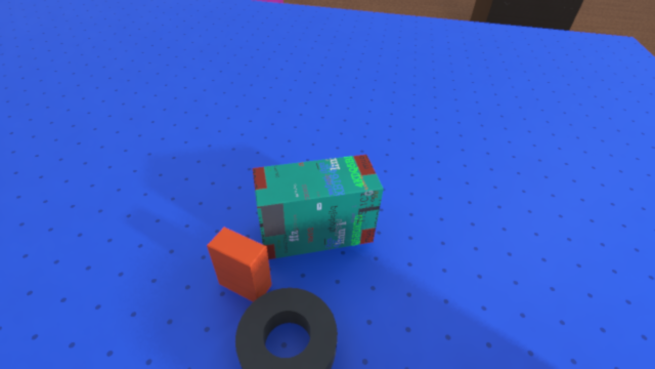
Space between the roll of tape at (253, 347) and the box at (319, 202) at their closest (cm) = 4
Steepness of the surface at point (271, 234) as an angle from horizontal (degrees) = 90
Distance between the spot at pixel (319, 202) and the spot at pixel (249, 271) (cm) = 7
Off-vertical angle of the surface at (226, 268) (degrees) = 0
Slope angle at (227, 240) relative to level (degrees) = 0
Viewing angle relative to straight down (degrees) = 46
